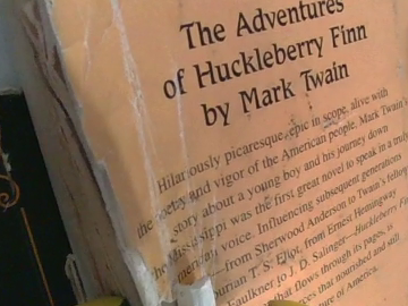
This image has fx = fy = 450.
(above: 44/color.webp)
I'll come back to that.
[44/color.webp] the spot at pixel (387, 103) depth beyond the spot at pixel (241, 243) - 2.2 cm.
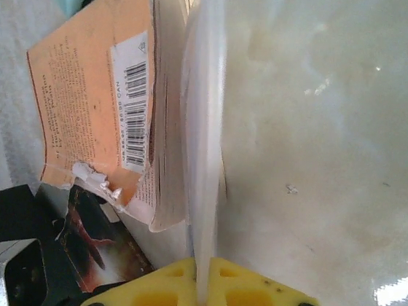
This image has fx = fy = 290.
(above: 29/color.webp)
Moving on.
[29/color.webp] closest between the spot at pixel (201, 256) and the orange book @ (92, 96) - The spot at pixel (201, 256).
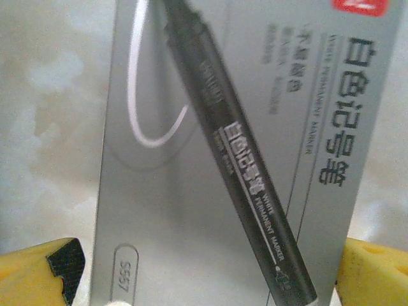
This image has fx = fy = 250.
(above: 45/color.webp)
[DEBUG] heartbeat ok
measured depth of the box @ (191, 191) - 8.2 cm.
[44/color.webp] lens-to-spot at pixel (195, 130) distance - 9.0 cm.
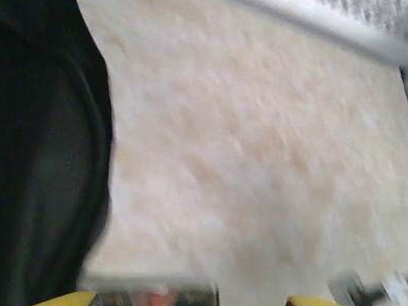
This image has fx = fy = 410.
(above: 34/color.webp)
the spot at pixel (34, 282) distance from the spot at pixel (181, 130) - 26.5 cm.
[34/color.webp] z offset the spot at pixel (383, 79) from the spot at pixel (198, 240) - 34.5 cm.
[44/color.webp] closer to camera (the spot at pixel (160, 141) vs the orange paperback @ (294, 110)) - The spot at pixel (160, 141).
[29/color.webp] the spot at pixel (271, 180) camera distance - 12.3 cm.
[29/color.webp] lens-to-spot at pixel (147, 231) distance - 21.8 cm.
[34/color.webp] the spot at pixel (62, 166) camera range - 22.7 cm.
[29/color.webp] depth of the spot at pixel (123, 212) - 23.6 cm.
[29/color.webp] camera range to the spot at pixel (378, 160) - 9.2 cm.
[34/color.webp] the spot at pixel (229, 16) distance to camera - 56.1 cm.
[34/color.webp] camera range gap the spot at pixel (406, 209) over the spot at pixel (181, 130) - 21.5 cm.
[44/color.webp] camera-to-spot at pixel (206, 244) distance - 9.6 cm.
